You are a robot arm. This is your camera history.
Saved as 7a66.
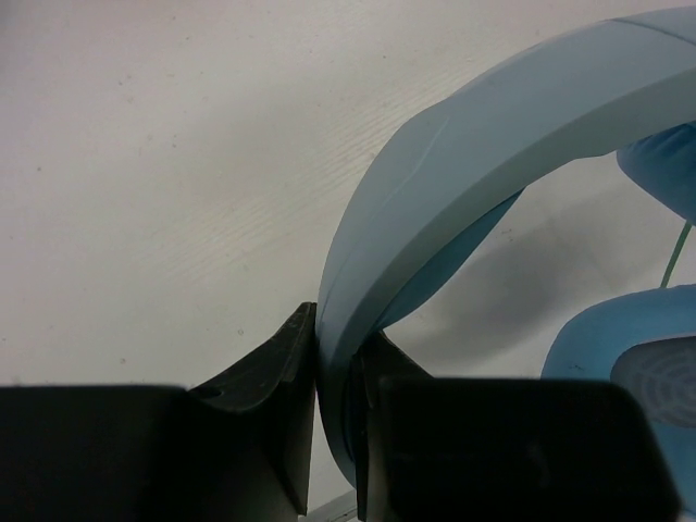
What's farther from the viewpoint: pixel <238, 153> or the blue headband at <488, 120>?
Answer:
Pixel <238, 153>
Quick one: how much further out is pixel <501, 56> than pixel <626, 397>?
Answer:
263 millimeters
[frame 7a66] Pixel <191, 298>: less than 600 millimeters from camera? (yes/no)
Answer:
Yes
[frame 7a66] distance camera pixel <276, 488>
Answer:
70 millimeters
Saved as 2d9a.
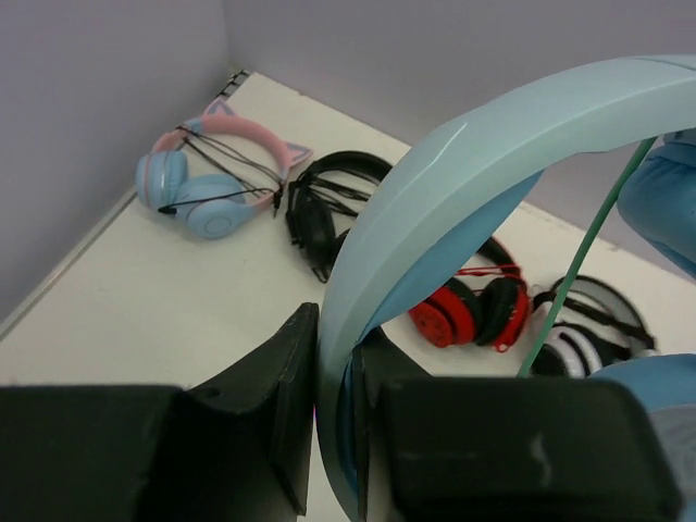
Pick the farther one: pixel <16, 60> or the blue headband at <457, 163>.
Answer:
Pixel <16, 60>
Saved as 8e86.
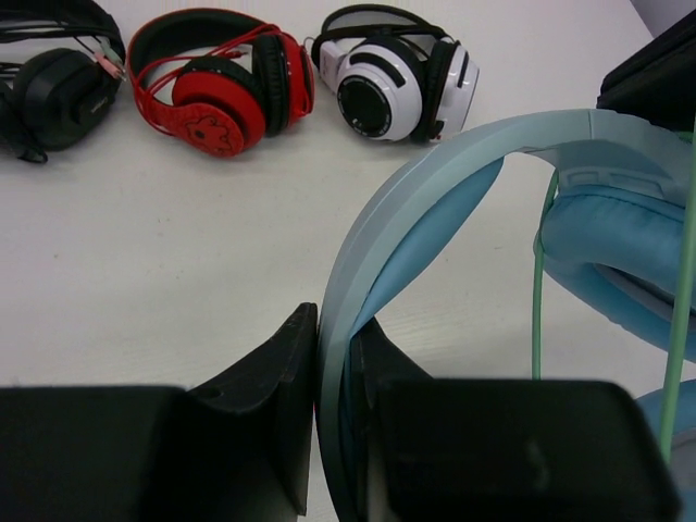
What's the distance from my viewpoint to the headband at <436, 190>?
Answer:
112 millimeters
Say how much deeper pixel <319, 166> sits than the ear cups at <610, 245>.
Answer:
291 millimeters
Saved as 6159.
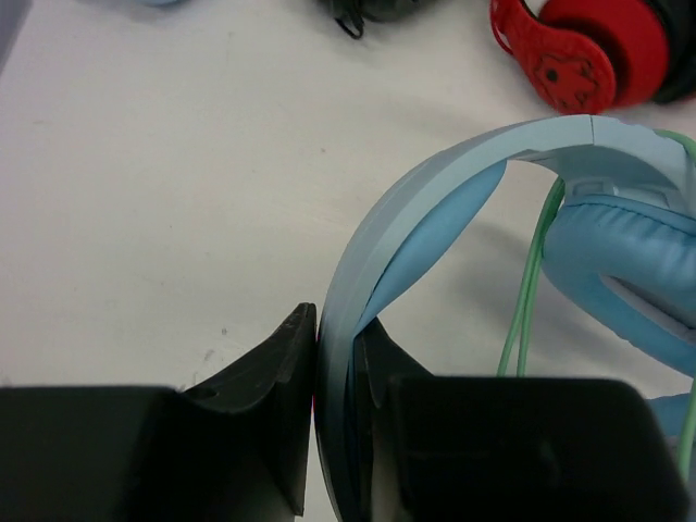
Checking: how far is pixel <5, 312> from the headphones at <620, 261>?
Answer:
415 millimeters
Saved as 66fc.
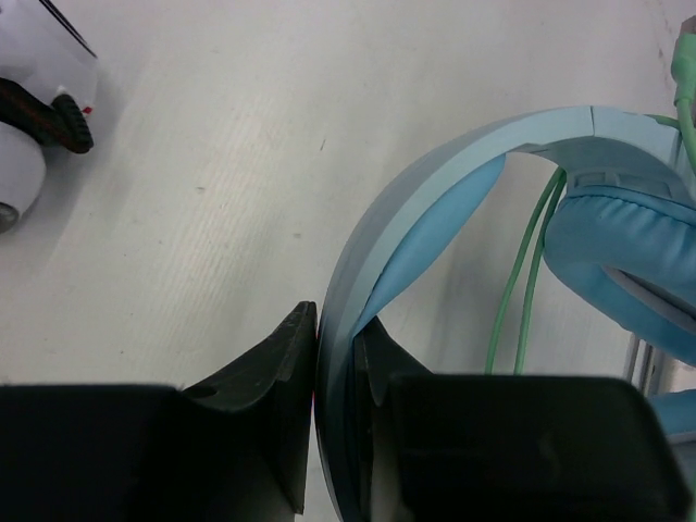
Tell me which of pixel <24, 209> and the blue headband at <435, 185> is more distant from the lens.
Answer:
Pixel <24, 209>
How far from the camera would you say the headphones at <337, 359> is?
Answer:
110 millimeters
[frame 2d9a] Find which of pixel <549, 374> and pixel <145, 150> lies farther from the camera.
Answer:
Pixel <145, 150>
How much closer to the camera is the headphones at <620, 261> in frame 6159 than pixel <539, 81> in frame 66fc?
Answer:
171 millimeters
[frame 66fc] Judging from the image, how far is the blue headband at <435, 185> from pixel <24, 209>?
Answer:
190 millimeters
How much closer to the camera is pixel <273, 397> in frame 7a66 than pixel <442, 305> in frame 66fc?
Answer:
217 millimeters
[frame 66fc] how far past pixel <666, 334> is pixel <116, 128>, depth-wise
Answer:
77 millimeters
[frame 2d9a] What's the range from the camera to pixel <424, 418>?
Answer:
32 millimeters
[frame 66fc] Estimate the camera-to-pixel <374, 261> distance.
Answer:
110 millimeters
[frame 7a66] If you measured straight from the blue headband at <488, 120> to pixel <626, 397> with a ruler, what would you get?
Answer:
60 millimeters
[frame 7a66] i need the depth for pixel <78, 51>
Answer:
299 millimeters
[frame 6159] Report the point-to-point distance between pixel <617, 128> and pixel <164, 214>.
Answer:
299 millimeters
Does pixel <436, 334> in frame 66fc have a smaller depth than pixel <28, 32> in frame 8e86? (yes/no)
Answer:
Yes
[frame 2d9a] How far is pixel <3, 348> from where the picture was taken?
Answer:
463 millimeters
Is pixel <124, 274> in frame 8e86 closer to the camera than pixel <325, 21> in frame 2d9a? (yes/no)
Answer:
Yes
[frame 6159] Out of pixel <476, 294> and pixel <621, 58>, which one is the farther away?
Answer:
Pixel <476, 294>
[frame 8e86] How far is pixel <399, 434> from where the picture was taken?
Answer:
32 millimeters
